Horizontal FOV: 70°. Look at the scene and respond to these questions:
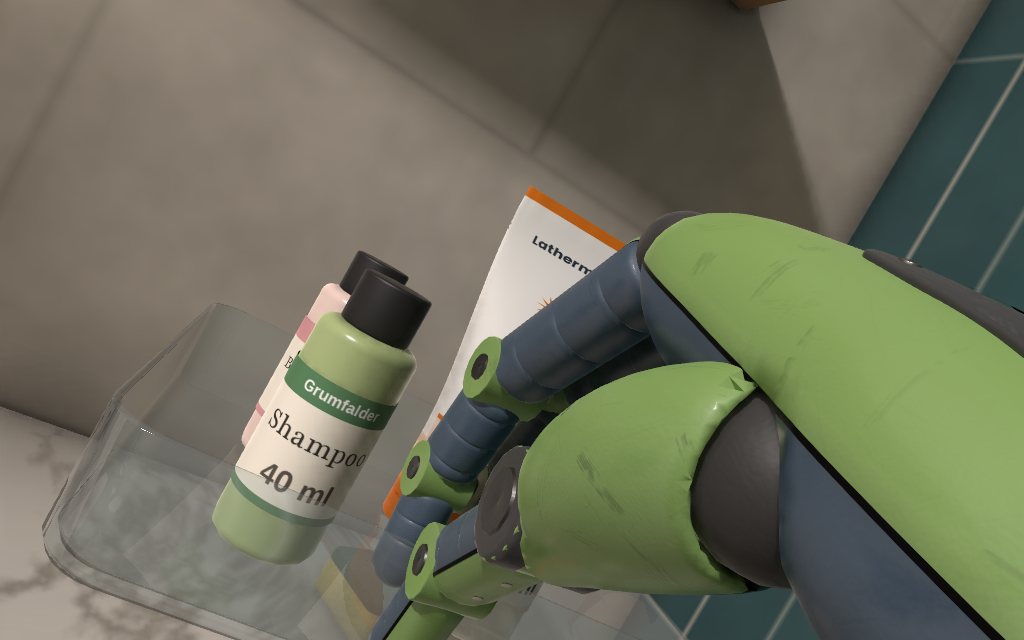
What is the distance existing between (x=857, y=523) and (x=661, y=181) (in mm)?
597

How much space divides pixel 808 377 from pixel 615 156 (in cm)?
56.1

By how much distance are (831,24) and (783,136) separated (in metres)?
0.105

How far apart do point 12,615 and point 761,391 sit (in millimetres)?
384

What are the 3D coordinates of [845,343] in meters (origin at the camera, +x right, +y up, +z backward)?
(0.034, -0.002, -0.074)

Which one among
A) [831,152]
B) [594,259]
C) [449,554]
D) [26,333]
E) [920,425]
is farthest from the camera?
[831,152]

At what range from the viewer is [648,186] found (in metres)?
0.632

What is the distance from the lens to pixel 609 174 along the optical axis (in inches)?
24.28

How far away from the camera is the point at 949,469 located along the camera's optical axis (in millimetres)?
58

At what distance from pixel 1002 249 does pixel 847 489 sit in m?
0.635

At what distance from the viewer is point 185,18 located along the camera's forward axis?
0.486m

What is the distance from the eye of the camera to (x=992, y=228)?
1.963ft

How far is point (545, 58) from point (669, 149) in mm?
135

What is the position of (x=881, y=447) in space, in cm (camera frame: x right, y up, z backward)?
(3.2, -1.1, -6.3)

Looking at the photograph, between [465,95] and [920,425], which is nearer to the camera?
[920,425]

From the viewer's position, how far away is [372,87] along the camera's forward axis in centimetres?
53.6

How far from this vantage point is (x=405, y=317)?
20.7 centimetres

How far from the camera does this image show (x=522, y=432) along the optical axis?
0.613 feet

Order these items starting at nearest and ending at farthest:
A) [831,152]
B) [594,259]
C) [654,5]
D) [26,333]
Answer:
[594,259]
[26,333]
[654,5]
[831,152]

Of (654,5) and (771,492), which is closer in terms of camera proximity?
(771,492)

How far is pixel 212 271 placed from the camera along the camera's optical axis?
0.529 metres

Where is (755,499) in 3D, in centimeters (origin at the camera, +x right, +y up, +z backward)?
(2.5, -1.9, -7.6)

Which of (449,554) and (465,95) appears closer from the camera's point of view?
(449,554)
